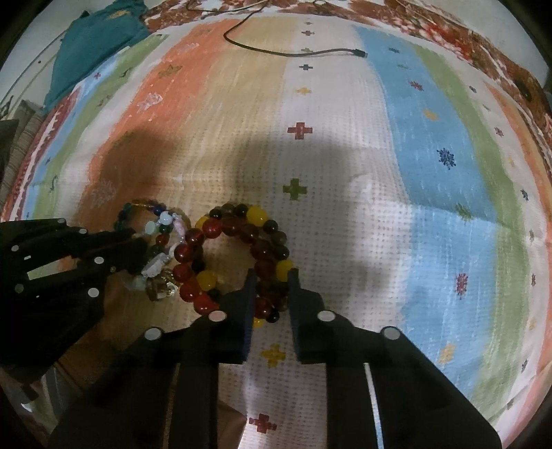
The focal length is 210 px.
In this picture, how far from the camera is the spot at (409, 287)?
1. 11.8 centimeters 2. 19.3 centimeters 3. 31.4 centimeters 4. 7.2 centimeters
1. 11.8 centimeters
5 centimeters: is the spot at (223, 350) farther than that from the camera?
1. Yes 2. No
1. Yes
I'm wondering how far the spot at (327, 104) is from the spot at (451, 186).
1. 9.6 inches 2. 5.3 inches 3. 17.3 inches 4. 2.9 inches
2. 5.3 inches
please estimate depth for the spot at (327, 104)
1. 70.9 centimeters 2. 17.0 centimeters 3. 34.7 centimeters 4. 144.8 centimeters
2. 17.0 centimeters
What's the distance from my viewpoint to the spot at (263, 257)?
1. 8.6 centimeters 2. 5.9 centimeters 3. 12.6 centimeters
3. 12.6 centimeters
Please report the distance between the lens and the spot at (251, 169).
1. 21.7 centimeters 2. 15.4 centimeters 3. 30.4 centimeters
2. 15.4 centimeters
